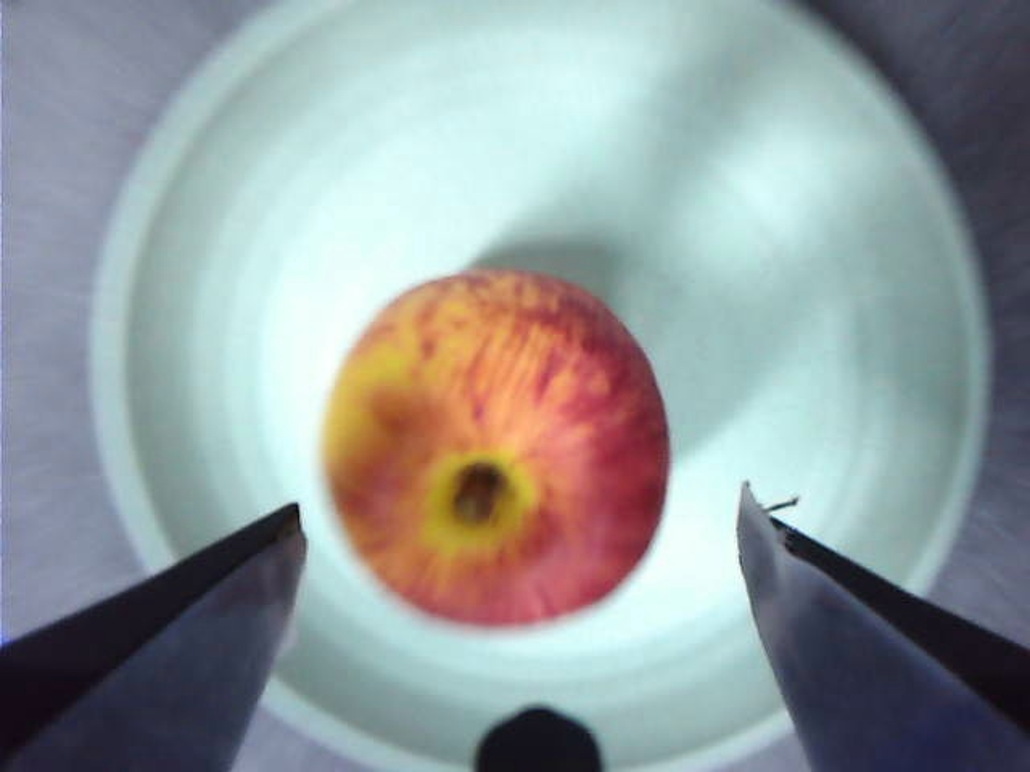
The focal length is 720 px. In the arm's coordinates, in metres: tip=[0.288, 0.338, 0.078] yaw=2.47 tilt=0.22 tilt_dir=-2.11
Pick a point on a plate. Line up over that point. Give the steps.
Plate: at (699, 160)
Going straight down, the gripper lands at: (527, 523)
Offset right in the image ≈ 0.038 m
Offset up in the image ≈ 0.073 m
Image right, in the arm's axes = (cos(yaw), sin(yaw)) = (cos(2.47), sin(2.47)) = (-0.783, 0.622)
Image up, in the arm's axes = (-sin(yaw), cos(yaw)) = (-0.622, -0.783)
Move = offset right * image right + offset up * image up = 0.038 * (-0.783, 0.622) + 0.073 * (-0.622, -0.783) = (-0.075, -0.034) m
New position = tip + move = (0.288, 0.338) + (-0.075, -0.034) = (0.213, 0.304) m
Length of the move = sqrt((-0.075)^2 + (-0.034)^2) = 0.082 m
Lined up already (within 0.02 m)? 0.082 >= 0.02, so no
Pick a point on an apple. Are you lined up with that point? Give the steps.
Apple: at (494, 438)
Going straight down, the gripper lands at: (527, 523)
Offset right in the image ≈ -0.005 m
Offset up in the image ≈ 0.019 m
Image right, in the arm's axes = (cos(yaw), sin(yaw)) = (cos(2.47), sin(2.47)) = (-0.783, 0.622)
Image up, in the arm's axes = (-sin(yaw), cos(yaw)) = (-0.622, -0.783)
Move = offset right * image right + offset up * image up = -0.005 * (-0.783, 0.622) + 0.019 * (-0.622, -0.783) = (-0.008, -0.018) m
New position = tip + move = (0.288, 0.338) + (-0.008, -0.018) = (0.280, 0.320) m
Length of the move = sqrt((-0.008)^2 + (-0.018)^2) = 0.01970 m
Lined up (within 0.02 m)? 0.01970 < 0.02, so yes
